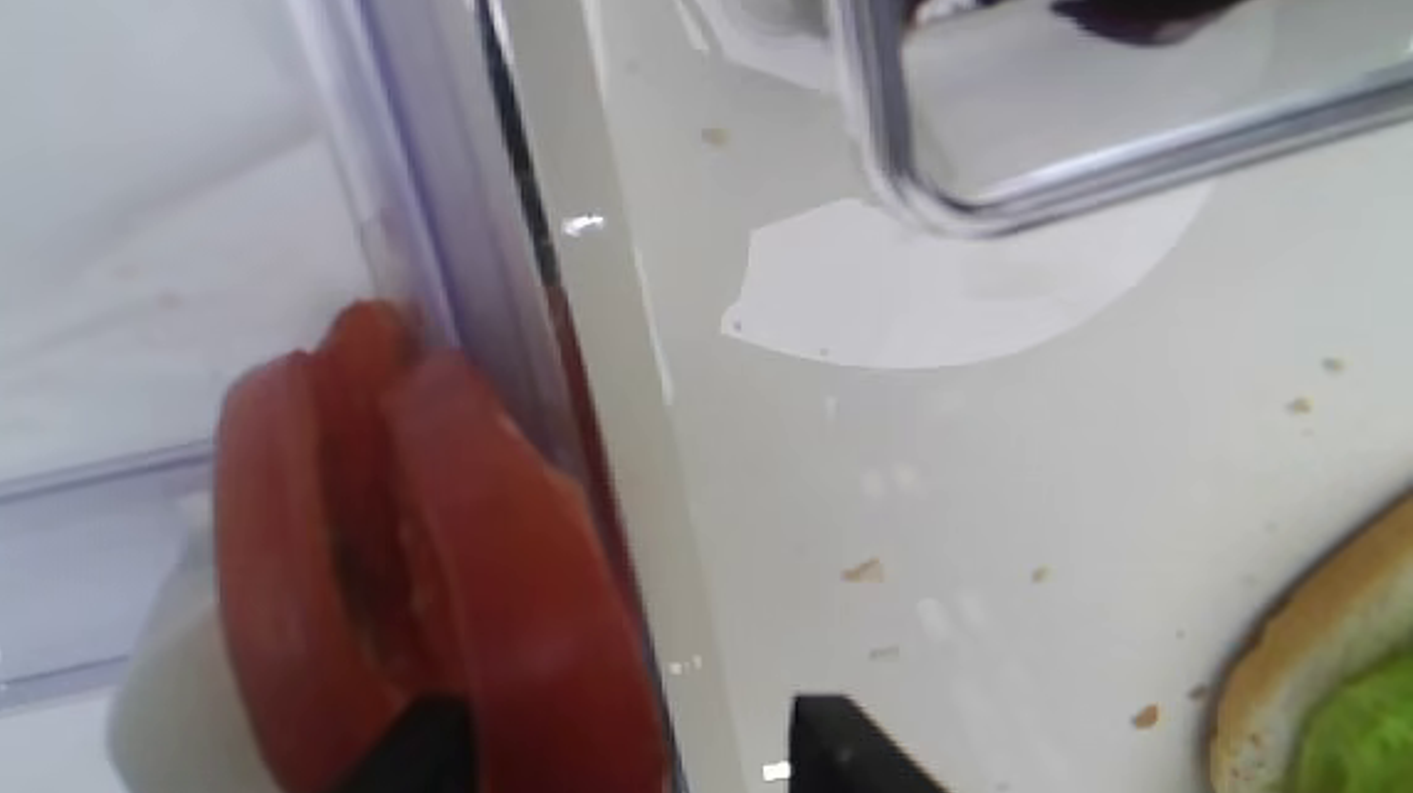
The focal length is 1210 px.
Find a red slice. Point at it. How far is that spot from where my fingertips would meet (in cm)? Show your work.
Where the fingertips would meet: at (635, 784), depth ≈ 12.1 cm
Red slice: at (569, 734), depth ≈ 9.9 cm
Forward = object depth - fingertip depth = 9.9 - 12.1 = -2.2 cm
Right of the fingertips ≈ -0.6 cm
Down from the fingertips ≈ -0.9 cm
Straight-line distance = √(forward² + right² + down²) = √((-2.2)² + (-0.6)² + (-0.9)²) = 2.5 cm
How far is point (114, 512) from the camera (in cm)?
16.7
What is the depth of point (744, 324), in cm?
15.8
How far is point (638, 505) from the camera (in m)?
0.170
